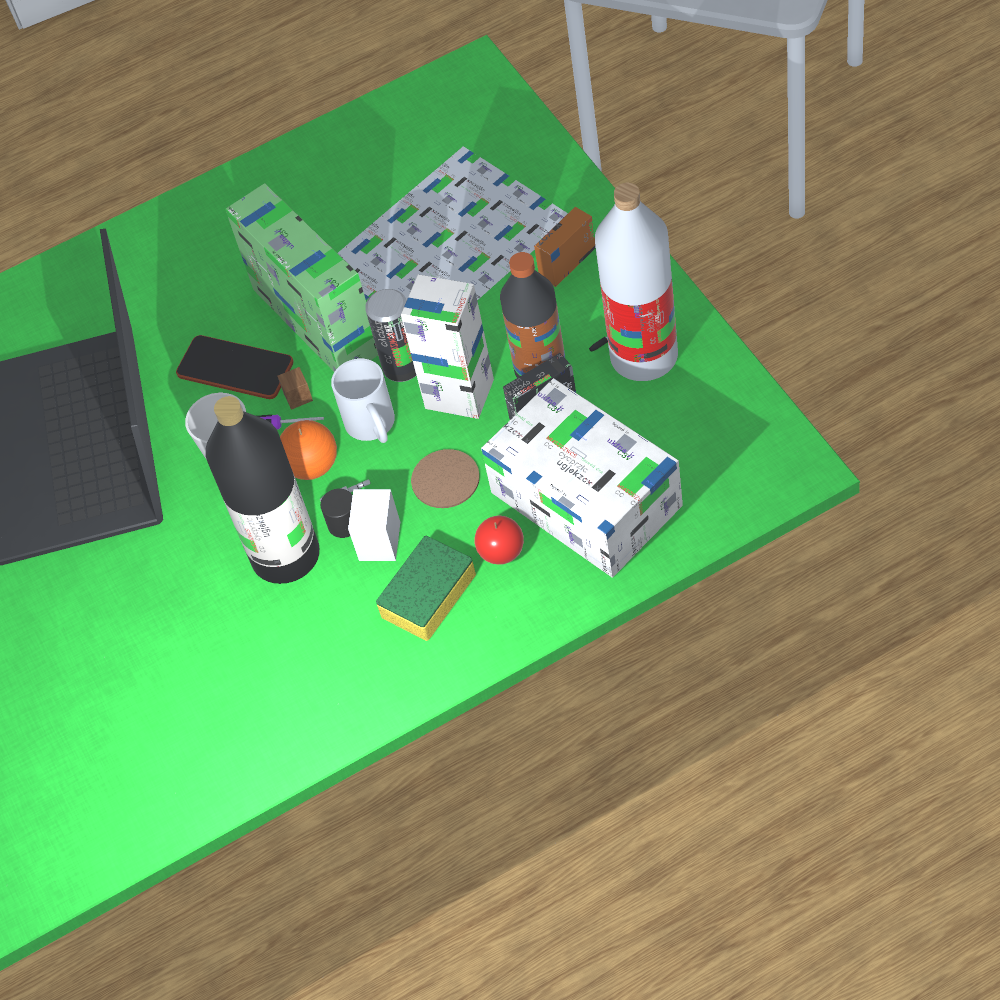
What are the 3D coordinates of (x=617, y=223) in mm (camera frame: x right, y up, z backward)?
(138, 326, -2444)

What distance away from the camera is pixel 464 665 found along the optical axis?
245.8cm

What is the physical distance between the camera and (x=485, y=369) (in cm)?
264.1

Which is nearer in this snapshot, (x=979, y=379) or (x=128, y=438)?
(x=128, y=438)

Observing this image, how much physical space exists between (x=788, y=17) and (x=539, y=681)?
111.9cm

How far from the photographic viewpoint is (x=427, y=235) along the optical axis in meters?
2.836

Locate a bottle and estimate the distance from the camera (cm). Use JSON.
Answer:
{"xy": [530, 315], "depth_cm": 254.8}

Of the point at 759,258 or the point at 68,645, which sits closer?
the point at 68,645

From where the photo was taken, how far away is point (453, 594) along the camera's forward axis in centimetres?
248.9

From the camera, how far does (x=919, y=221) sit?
3.612m

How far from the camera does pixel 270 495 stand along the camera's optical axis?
2.403m

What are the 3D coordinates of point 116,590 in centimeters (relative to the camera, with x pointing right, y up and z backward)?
(-47.7, -11.2, -257.8)

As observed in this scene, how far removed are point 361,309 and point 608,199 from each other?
0.410m

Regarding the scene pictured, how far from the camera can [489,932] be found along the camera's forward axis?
2.989m

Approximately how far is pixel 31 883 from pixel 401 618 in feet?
1.714

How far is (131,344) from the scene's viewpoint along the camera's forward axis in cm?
269.8

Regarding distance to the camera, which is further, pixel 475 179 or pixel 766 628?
pixel 766 628

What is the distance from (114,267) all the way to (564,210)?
0.615 meters
